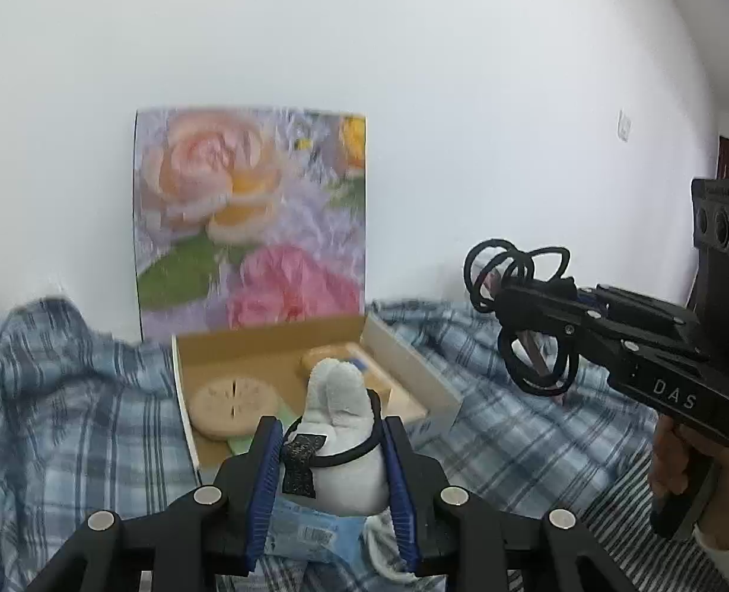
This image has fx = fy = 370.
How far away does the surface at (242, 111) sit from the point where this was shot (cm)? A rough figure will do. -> Around 38 cm.
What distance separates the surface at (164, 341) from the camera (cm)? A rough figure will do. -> About 38 cm.
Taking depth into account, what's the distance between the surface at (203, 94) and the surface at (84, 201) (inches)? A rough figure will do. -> Best guess: 8 in.
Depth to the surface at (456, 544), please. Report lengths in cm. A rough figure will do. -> Maybe 6 cm.
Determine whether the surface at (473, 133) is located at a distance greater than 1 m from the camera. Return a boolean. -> False
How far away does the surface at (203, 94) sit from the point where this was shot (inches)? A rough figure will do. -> Somewhere near 14 in.
